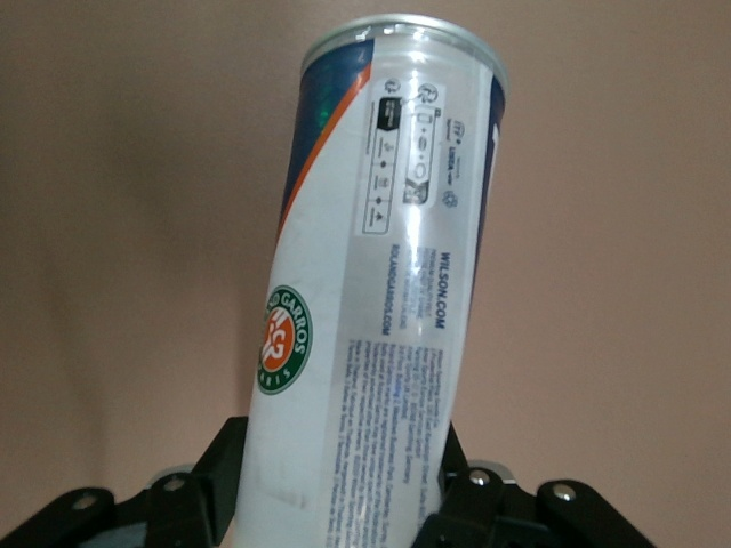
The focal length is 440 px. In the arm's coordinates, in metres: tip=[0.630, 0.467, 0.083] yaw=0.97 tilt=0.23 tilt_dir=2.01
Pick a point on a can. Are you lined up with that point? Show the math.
Can: pixel (400, 113)
Going straight down, the gripper lands at: (339, 436)
Offset right in the image ≈ 0.017 m
Offset up in the image ≈ 0.103 m
Image right, in the arm's axes = (cos(yaw), sin(yaw)) = (cos(0.97), sin(0.97)) = (0.565, 0.825)
Image up, in the arm's axes = (-sin(yaw), cos(yaw)) = (-0.825, 0.565)
Move = offset right * image right + offset up * image up = 0.017 * (0.565, 0.825) + 0.103 * (-0.825, 0.565) = (-0.075, 0.072) m
New position = tip + move = (0.630, 0.467) + (-0.075, 0.072) = (0.555, 0.539) m
Length of the move = sqrt((-0.075)^2 + 0.072^2) = 0.104 m
Lined up (within 0.02 m)? 0.104 >= 0.02, so no
